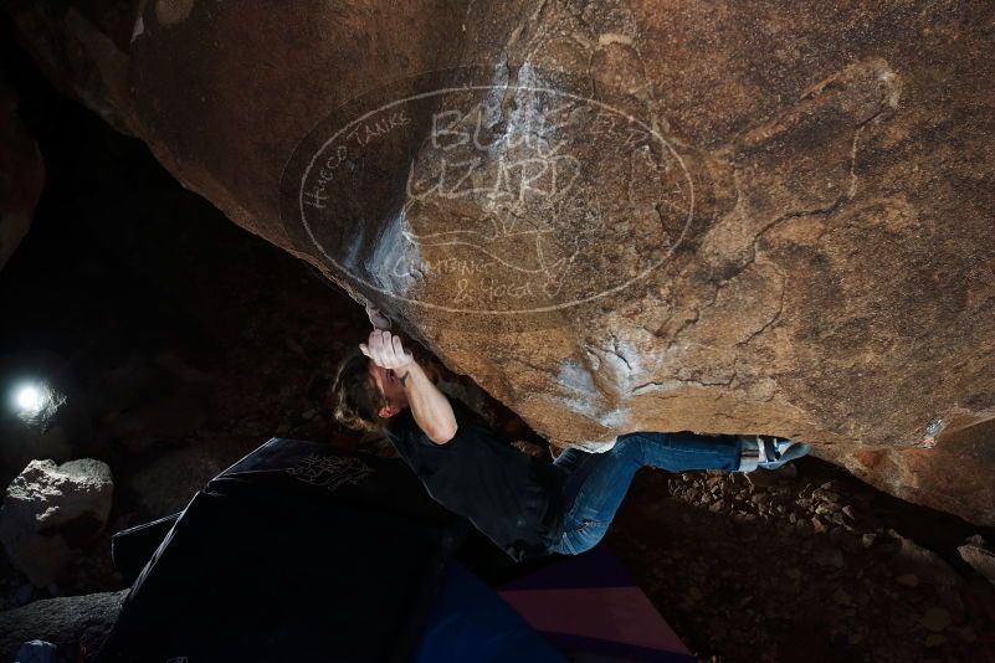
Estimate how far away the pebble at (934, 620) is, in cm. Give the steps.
Endpoints: (920, 620), (951, 620)
Physical size ≈ 9.6 cm
Size in the image = 951 - 920 = 31 px
Focal length ≈ 700 px
Depth = focal length × physical size / size in the image = 700 × 9.6 / 31 = 216.8 cm
